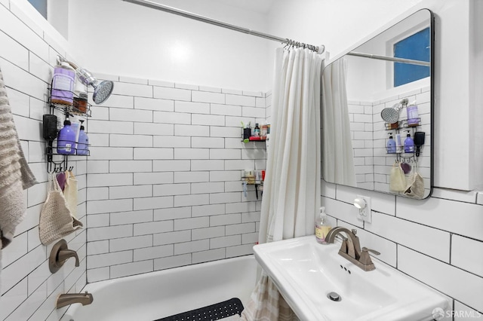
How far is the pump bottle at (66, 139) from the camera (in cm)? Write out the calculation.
Endpoints: (66, 119), (66, 155)
True span ≈ 19.5 cm
Span in pixels = 155 − 119 = 36 px
Focal length ≈ 200 px
Depth = focal length × true span / span in pixels = 200 × 19.5 / 36 = 108.3 cm
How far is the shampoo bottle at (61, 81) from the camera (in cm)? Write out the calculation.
Endpoints: (65, 64), (61, 104)
True span ≈ 21.1 cm
Span in pixels = √((65 − 61)² + (104 − 64)²) = 40 px
Depth = focal length × true span / span in pixels = 200 × 21.1 / 40 = 105.5 cm
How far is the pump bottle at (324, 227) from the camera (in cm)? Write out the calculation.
Endpoints: (324, 207), (315, 238)
True span ≈ 18.4 cm
Span in pixels = √((324 − 315)² + (238 − 207)²) = 32 px
Depth = focal length × true span / span in pixels = 200 × 18.4 / 32 = 115.0 cm
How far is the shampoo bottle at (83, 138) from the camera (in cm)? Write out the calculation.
Endpoints: (83, 120), (81, 155)
True span ≈ 21.8 cm
Span in pixels = √((83 − 81)² + (155 − 120)²) = 35 px
Depth = focal length × true span / span in pixels = 200 × 21.8 / 35 = 124.6 cm
